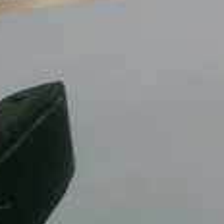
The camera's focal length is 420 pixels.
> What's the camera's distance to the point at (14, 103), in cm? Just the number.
8.8
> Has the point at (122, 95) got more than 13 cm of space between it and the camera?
yes
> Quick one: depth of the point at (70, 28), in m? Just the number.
0.406
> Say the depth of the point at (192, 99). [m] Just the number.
0.302
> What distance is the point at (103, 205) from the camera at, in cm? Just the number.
23.5
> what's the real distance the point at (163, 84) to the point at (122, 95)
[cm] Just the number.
3.2
